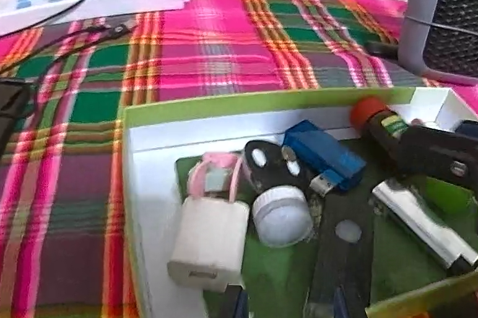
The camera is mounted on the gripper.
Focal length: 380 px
- Reading the image from its left edge, does the red-capped brown bottle @ (372,118) come later than the white charger?
- Yes
- Sweeping your eyes across this photo in one direction, from which side, left or right, should you start so that the white charger is seen before the silver bar?
- Left
- Left or right: which direction should I push the silver bar to widen its gap from the photo's centre line?
- Right
- Should a rope on the red-capped brown bottle @ (372,118) be pulled leftwards to centre it in the frame?
- Yes
- With focus locked on the red-capped brown bottle @ (372,118), does the white charger sit in front of the focus or behind the focus?
- In front of the focus
- Suppose the photo is turned upside down. Does the red-capped brown bottle @ (372,118) end up nearer the bottom than the silver bar?
- Yes
